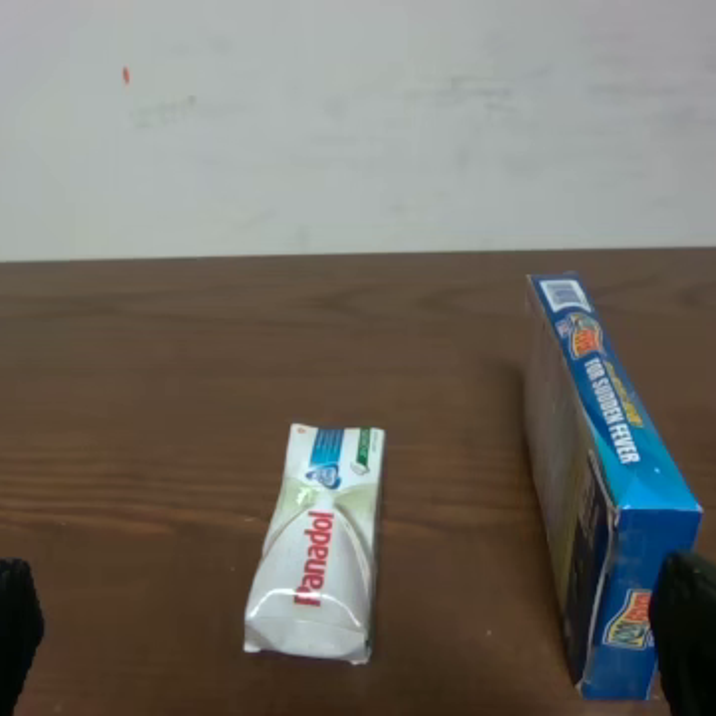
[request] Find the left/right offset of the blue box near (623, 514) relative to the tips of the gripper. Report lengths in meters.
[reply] Right by 0.089 meters.
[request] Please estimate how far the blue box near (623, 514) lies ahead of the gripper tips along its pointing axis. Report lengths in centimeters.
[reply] 8.2 centimeters.
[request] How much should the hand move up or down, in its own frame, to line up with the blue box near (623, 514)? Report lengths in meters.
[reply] Down by 0.054 meters.
